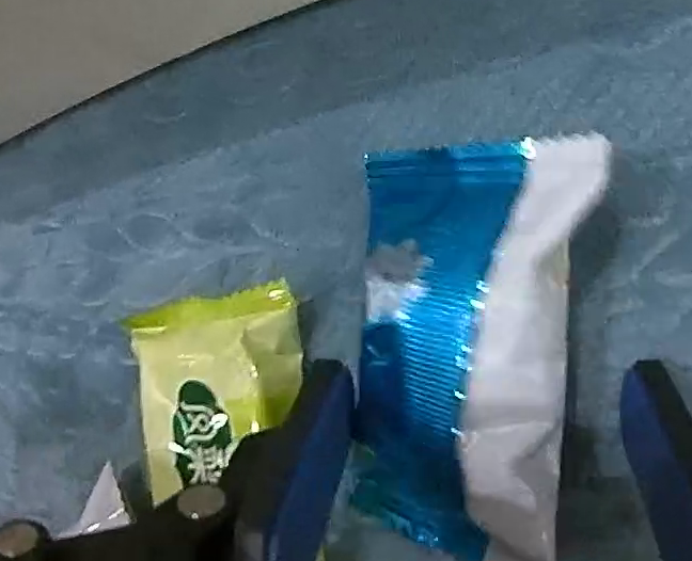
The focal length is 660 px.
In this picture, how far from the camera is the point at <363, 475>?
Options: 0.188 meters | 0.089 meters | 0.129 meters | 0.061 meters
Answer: 0.129 meters
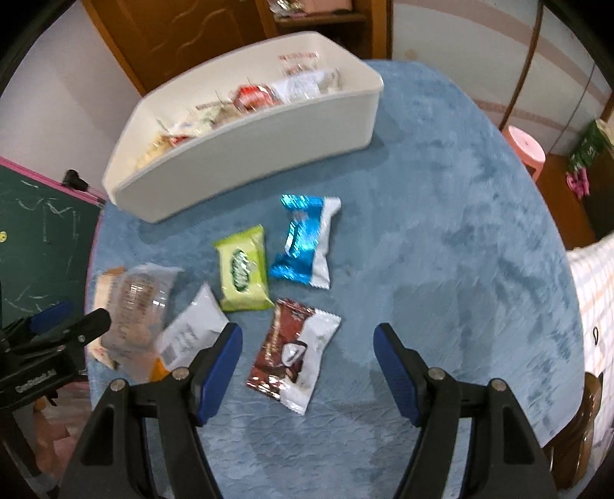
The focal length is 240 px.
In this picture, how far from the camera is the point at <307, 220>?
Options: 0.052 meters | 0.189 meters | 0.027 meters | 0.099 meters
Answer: 0.189 meters
